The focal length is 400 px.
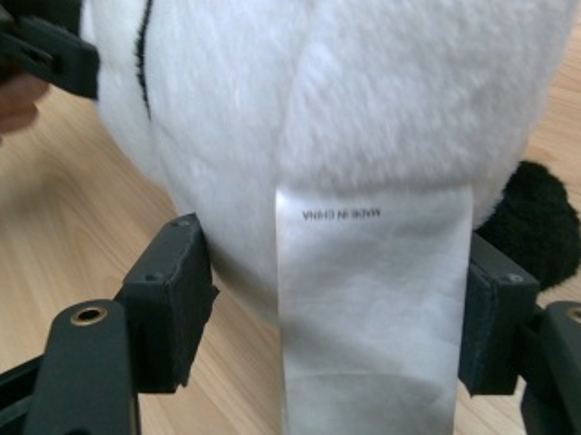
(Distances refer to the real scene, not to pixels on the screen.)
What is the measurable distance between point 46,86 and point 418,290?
268 mm

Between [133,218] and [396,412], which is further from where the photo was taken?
[133,218]

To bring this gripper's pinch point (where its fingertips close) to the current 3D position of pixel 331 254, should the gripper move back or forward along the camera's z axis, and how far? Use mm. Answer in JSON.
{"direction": "back", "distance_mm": 43}

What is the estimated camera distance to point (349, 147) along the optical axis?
63 mm

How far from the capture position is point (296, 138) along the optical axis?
6.5cm

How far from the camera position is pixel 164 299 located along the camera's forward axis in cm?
6.8

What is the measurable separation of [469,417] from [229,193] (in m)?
0.135

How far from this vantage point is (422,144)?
62 millimetres

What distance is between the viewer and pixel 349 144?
0.206 feet

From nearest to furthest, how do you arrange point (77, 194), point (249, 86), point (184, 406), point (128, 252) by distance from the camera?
point (249, 86) → point (184, 406) → point (128, 252) → point (77, 194)

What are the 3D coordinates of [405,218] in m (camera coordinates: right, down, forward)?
(0.019, 0.000, 0.068)

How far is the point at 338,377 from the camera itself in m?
0.075

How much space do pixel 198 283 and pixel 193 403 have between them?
0.127 m

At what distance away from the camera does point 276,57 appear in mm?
75

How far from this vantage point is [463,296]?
0.237 feet

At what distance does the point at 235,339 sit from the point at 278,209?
0.488 feet

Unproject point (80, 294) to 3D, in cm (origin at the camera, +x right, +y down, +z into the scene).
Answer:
(-13.2, 4.9, 24.4)

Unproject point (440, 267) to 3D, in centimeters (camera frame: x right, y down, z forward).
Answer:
(2.7, 0.9, 7.1)

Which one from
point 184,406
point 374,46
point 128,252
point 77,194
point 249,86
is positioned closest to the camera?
point 374,46

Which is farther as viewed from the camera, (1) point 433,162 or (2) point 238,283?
(2) point 238,283

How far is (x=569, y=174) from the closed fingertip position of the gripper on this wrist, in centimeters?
16.7

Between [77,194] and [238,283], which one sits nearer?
[238,283]

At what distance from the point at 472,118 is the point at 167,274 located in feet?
0.188

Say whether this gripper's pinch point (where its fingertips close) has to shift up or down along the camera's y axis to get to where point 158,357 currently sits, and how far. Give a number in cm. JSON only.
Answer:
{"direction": "down", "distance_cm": 1.9}

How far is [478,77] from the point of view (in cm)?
5.9

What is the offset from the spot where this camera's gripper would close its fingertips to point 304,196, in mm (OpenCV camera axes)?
(-3, -10, -46)
